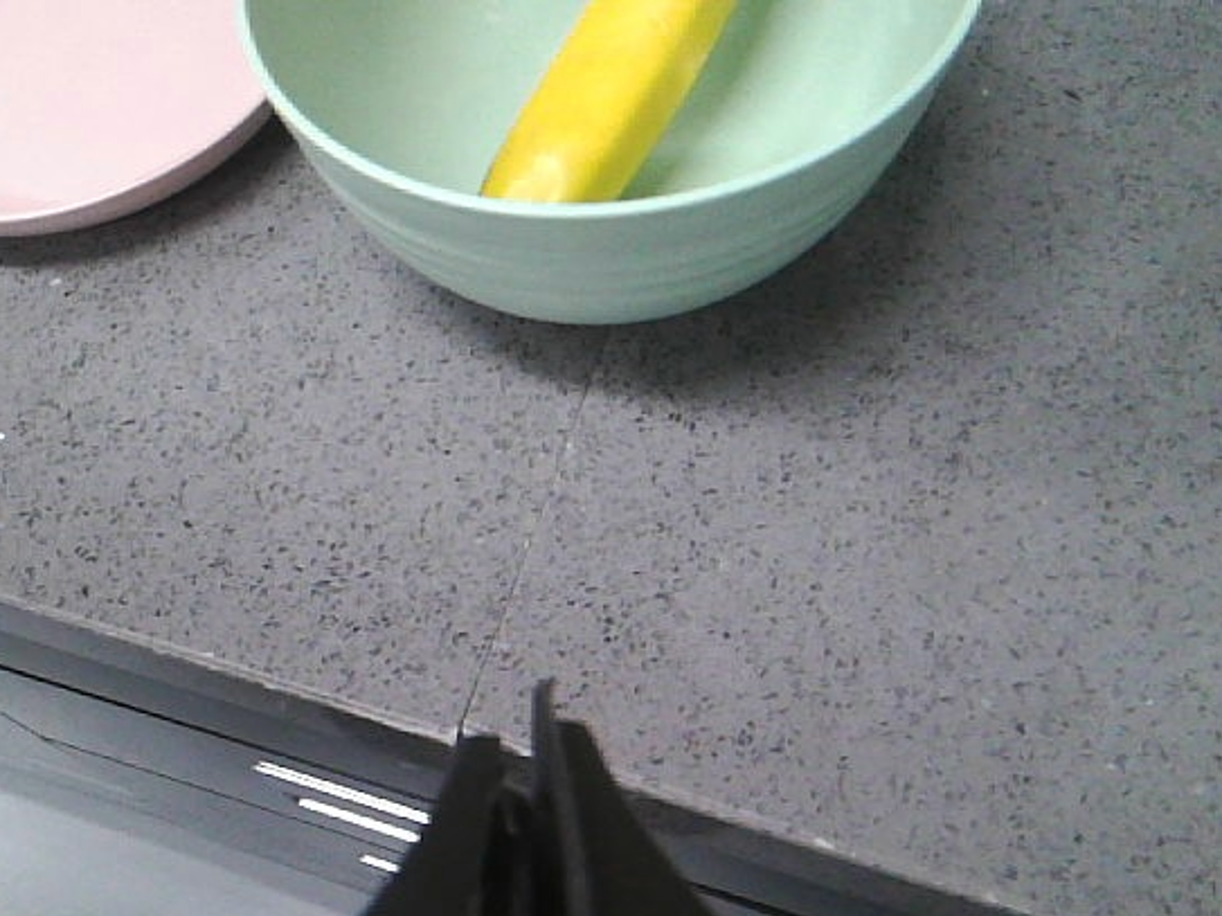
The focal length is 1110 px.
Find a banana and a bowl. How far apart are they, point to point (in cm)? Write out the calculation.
Banana: at (601, 102), depth ≈ 32.5 cm
Bowl: at (624, 217), depth ≈ 24.8 cm
Difference across the image ≈ 5.4 cm
Depth difference = 32.5 - 24.8 = 7.7 cm
Distance = √(difference across the image² + depth difference²) = √(5.4² + 7.7²) = 9.4 cm
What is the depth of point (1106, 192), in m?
0.36
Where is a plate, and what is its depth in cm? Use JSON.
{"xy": [19, 111], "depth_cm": 42.5}
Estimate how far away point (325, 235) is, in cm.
38.3
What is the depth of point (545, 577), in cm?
31.4
